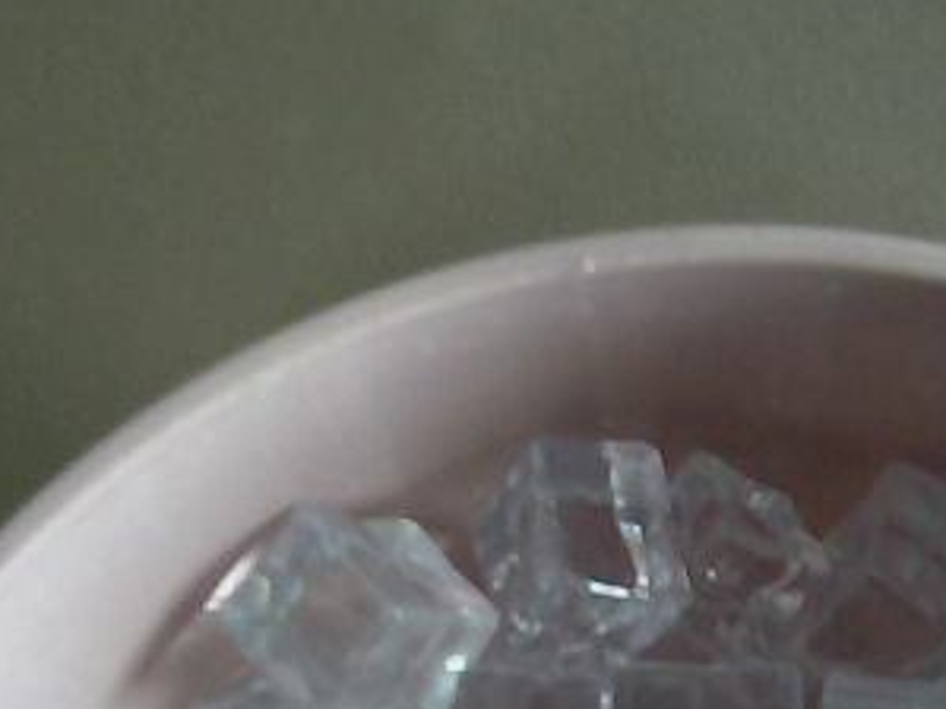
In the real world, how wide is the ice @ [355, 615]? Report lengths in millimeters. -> Probably around 30 millimeters.
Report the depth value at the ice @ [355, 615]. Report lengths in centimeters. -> That's 17.9 centimeters.
